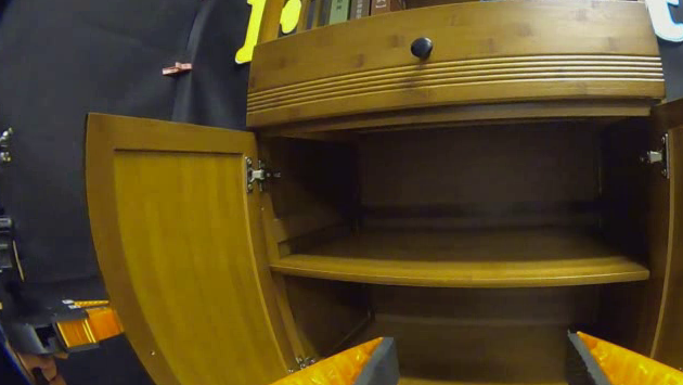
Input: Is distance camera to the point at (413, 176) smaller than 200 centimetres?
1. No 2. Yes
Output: 2
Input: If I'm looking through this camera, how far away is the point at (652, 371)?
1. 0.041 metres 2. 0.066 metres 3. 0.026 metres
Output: 2
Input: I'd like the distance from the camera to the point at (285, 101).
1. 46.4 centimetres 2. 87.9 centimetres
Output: 1
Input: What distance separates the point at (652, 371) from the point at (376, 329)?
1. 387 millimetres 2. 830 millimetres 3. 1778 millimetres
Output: 2
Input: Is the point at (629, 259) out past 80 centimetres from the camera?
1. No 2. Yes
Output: 1
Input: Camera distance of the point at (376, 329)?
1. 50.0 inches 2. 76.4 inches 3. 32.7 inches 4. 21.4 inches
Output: 3
